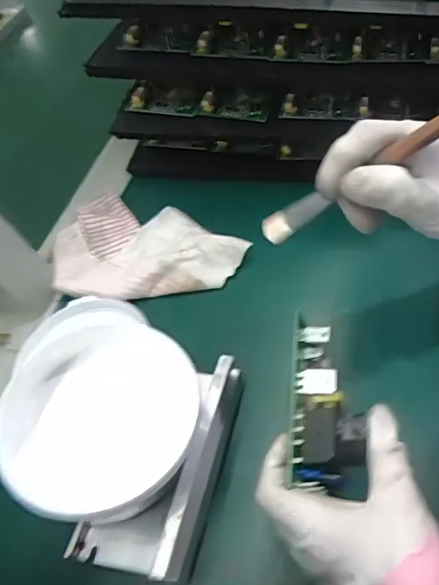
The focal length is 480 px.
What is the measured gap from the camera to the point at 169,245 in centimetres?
45.6

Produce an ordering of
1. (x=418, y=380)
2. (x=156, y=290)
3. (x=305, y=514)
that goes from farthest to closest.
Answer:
(x=156, y=290) → (x=418, y=380) → (x=305, y=514)

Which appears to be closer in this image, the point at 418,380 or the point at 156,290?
the point at 418,380

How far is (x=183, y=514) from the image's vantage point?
1.016 ft

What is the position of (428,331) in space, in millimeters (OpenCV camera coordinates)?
(173, 32, 368)

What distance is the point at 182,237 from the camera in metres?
0.46

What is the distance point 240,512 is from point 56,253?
0.28 meters

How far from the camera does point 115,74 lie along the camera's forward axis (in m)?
0.45

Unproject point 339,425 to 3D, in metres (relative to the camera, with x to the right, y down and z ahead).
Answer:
(0.077, 0.080, 0.295)

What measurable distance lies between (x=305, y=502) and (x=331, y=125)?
0.32m

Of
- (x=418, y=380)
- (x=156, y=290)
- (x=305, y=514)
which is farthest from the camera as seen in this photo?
(x=156, y=290)

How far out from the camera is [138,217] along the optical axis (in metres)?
0.53

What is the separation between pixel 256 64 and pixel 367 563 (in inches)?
15.07

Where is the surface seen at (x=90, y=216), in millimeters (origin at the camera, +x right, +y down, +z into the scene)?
(-117, -79, 505)

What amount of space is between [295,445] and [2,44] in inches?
29.86

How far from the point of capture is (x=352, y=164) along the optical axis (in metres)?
0.23

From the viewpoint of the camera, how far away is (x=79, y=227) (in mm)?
501

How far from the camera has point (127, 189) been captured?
531 millimetres

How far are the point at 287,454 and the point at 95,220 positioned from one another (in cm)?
31.4

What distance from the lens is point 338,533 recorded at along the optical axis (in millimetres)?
258
